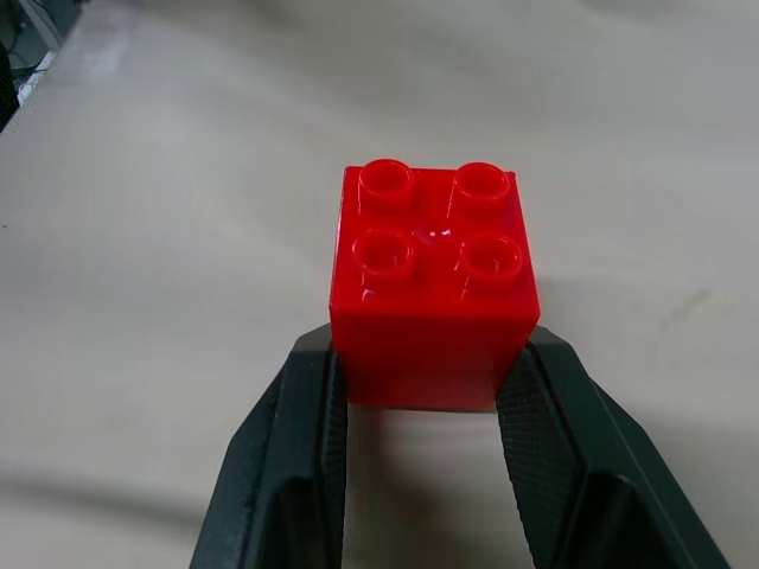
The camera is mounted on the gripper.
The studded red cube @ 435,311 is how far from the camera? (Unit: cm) 7.0
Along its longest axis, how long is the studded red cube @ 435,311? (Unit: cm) 4.6
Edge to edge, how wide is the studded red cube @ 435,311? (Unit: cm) 3.2
